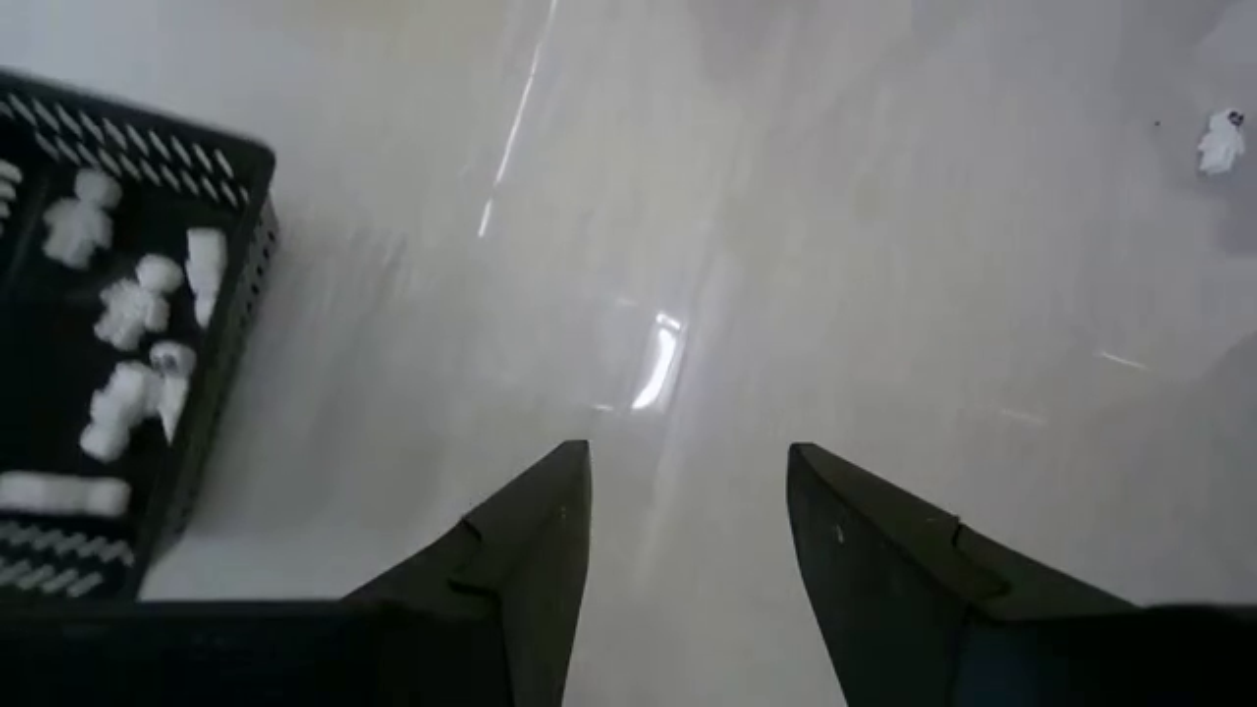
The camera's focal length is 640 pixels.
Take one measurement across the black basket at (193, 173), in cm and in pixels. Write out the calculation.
True span ≈ 14.9 cm
Opposite edges: (138, 108), (138, 590)
Span in the image = 590 - 108 = 482 px
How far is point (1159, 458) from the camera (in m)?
0.321
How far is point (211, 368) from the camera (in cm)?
20.1
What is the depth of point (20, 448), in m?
0.226
